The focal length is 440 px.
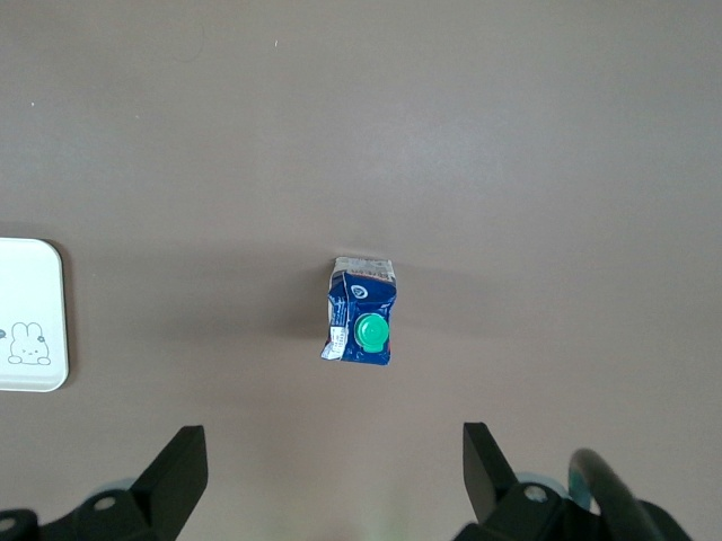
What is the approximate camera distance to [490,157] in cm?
57.7

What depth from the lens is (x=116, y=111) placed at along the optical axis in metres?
0.57

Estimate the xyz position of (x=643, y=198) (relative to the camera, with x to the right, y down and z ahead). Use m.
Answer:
(0.379, -0.099, 0.586)

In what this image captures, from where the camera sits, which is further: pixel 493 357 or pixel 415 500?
pixel 415 500

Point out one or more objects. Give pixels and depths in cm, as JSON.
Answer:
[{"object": "tray", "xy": [27, 315], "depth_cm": 60.9}]

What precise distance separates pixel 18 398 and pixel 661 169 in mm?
966

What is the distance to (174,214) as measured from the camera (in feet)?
1.94

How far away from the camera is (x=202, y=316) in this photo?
61.5cm

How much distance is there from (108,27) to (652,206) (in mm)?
752

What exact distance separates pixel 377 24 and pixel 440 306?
378 millimetres

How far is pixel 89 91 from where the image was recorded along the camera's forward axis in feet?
1.85

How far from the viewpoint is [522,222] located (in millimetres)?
592

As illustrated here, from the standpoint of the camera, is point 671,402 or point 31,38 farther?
point 671,402

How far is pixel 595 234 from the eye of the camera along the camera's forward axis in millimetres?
595

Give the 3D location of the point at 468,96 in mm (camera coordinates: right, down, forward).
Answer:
(136, -228, 564)

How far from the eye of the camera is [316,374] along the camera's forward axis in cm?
63.0

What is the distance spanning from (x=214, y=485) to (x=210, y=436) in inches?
3.19
